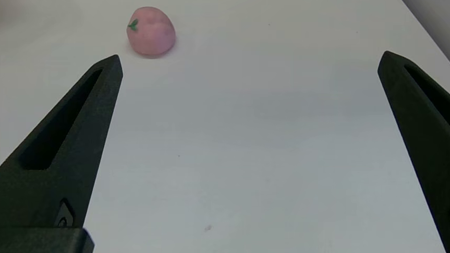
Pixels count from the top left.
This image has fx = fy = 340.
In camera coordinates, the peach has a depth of 406mm.
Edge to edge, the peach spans 58mm.
